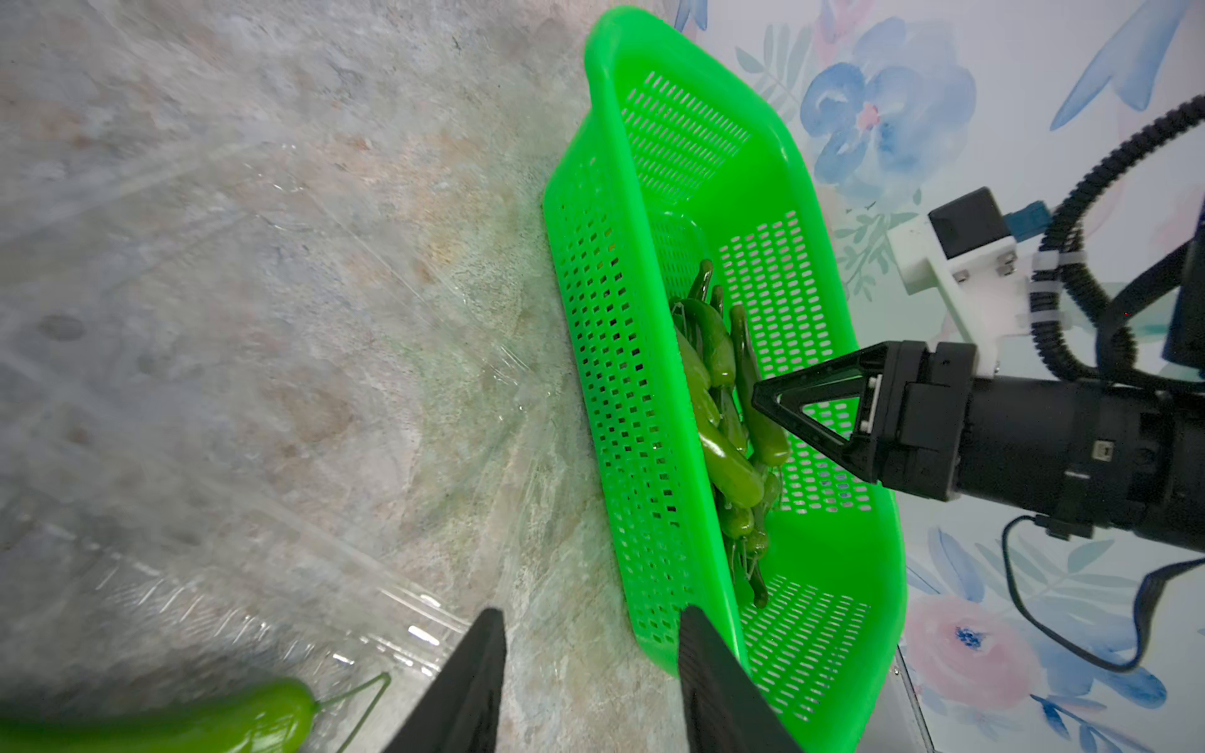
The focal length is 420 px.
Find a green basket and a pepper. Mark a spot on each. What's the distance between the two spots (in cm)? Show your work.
Green basket: pixel (680, 181), depth ~ 35.0 cm
Pepper: pixel (717, 354), depth ~ 27.5 cm
Offset across the image ~ 13.9 cm
Depth offset = 35.0 - 27.5 = 7.5 cm
Total distance = sqrt(offset across the image**2 + depth offset**2) = sqrt(13.9**2 + 7.5**2) = 15.8 cm
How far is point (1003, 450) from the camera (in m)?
0.189
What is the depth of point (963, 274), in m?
0.218
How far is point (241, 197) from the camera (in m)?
0.169
